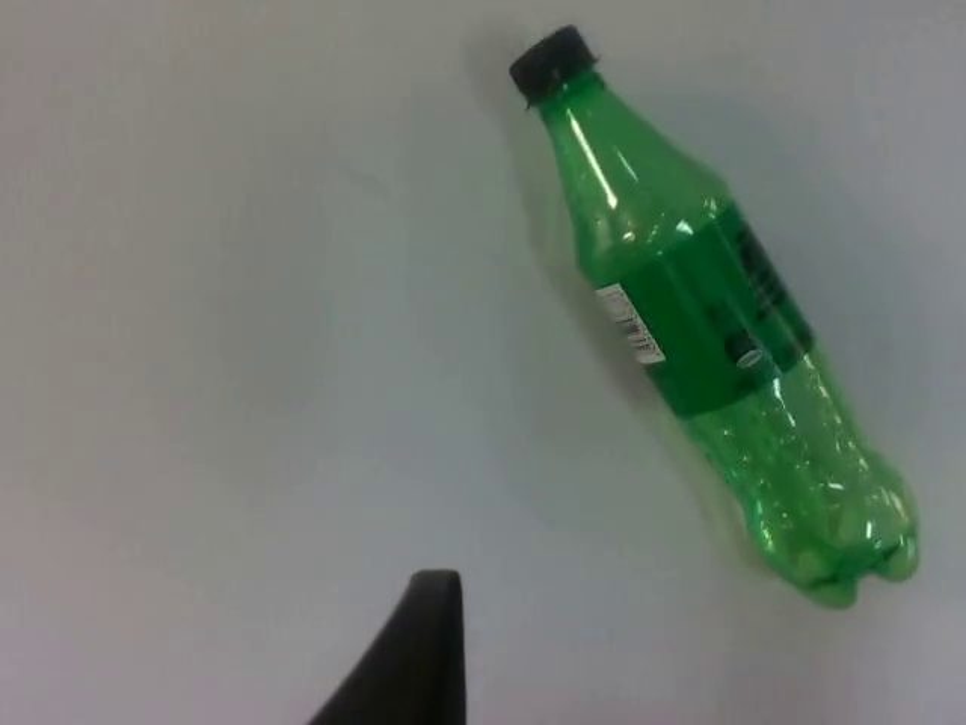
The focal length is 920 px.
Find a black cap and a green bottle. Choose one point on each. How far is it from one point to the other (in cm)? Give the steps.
Black cap: at (562, 56), depth ≈ 32.8 cm
Green bottle: at (675, 265), depth ≈ 31.3 cm
Offset in the image plane ≈ 8.4 cm
Depth offset = 32.8 - 31.3 = 1.5 cm
Straight-line distance = sqrt(offset in the image plane^2 + depth offset^2) = sqrt(8.4^2 + 1.5^2) = 8.5 cm
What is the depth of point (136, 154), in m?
0.31
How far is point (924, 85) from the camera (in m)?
0.43
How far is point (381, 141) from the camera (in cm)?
34.2
